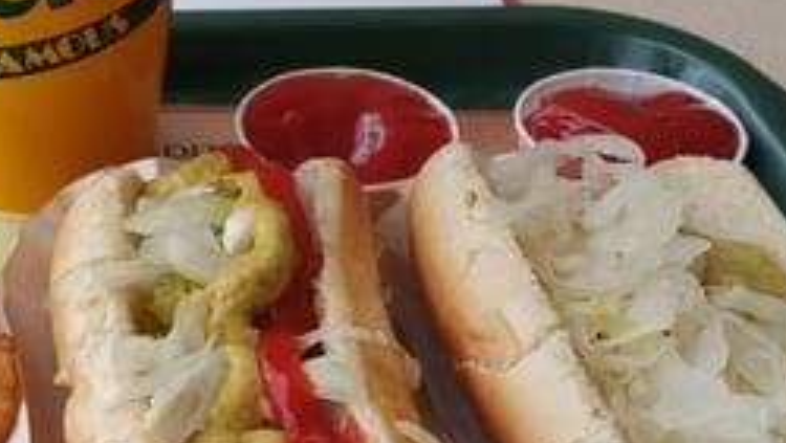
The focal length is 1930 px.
- distance from the second ketchup cup at (347, 124) to the white paper souffle cup at (624, 92): 3 inches
- the white paper souffle cup at (624, 92) distance from lens: 20 inches
- farther target (point (614, 340), the second ketchup cup at (347, 124)): the second ketchup cup at (347, 124)
- distance from camera to point (617, 325): 17 inches
- point (331, 246) depth: 18 inches
- point (381, 45) range from camera: 21 inches
- point (617, 325) / point (381, 45) distance: 5 inches
